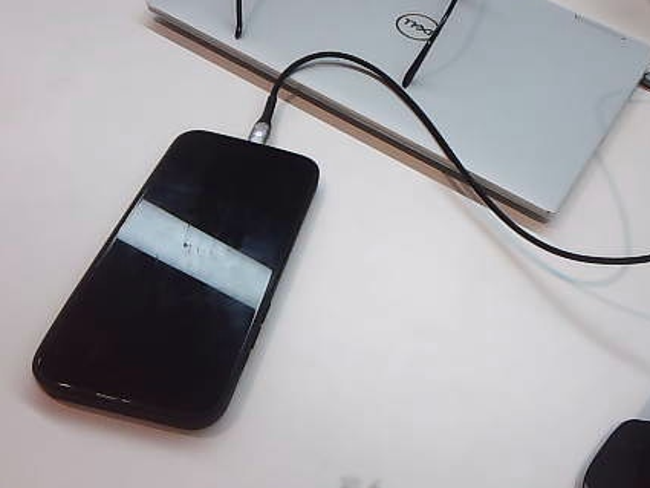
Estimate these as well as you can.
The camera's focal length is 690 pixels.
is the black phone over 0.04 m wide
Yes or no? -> Yes.
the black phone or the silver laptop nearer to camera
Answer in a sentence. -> The closer one is the black phone.
